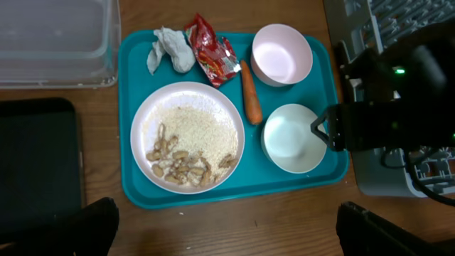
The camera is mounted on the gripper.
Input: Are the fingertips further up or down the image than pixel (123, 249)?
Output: In the image, the fingertips appear further up.
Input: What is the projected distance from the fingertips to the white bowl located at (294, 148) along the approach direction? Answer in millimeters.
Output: Approx. 295 mm.
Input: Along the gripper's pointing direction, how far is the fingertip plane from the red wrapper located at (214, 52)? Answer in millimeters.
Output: Estimated 372 mm.
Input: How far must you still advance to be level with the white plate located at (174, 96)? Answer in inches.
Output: Still 12.2 in.
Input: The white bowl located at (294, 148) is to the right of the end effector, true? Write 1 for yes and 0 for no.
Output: 1
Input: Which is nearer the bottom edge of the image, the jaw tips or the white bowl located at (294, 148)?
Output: The jaw tips are nearer the bottom of the image than the white bowl located at (294, 148).
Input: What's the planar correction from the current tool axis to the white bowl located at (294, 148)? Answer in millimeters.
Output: Move 122 mm right and 149 mm down.
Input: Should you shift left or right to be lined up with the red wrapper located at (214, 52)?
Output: Easy: left.
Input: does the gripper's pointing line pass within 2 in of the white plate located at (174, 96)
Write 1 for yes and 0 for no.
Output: 0
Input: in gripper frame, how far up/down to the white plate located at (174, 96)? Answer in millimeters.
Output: Go 53 mm down.
